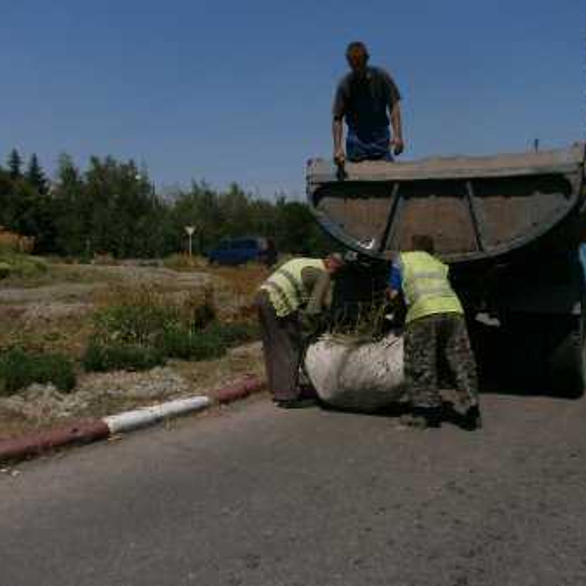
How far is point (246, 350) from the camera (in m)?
8.41
